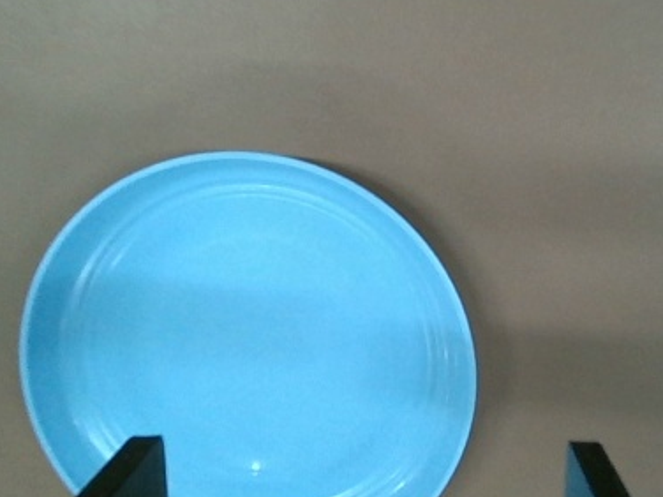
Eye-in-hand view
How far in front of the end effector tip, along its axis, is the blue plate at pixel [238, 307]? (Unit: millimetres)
roughly 144 mm
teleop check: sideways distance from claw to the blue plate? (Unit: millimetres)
left: 68 mm
